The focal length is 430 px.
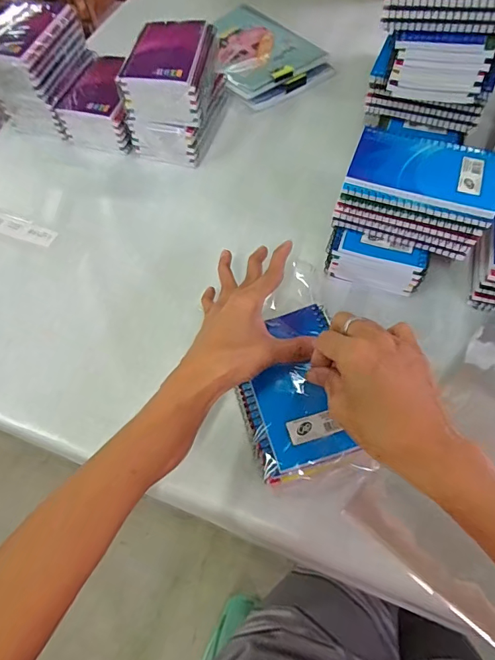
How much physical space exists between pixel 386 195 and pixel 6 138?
56.1cm

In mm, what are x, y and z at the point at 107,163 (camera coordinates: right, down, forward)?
(-197, -235, 597)

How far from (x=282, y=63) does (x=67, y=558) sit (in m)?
0.700

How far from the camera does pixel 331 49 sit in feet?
2.293

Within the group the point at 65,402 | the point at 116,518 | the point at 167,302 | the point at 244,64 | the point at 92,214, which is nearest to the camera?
the point at 116,518

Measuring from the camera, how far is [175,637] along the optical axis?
1.024 metres

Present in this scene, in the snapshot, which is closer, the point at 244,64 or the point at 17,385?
the point at 17,385

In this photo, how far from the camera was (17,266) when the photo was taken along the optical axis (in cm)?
50.4

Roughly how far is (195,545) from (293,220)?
35.68 inches

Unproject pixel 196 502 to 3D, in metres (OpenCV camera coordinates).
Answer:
(-0.044, 0.147, 0.371)

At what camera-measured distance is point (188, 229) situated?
528mm

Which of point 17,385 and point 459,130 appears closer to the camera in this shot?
point 17,385

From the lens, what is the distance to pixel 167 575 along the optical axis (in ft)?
3.547

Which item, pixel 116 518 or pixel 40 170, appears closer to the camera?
pixel 116 518

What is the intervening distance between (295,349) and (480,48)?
33.8 centimetres

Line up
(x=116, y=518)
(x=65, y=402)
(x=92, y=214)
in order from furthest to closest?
(x=92, y=214) > (x=65, y=402) > (x=116, y=518)

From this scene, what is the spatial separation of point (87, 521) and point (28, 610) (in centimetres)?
5.7

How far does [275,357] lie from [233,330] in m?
0.043

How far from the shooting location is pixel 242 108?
0.630m

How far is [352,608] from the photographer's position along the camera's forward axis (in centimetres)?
48.4

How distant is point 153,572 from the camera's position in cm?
108.2

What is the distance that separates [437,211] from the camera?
1.267 feet

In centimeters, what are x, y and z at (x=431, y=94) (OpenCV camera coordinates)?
(19.4, -24.8, 45.5)
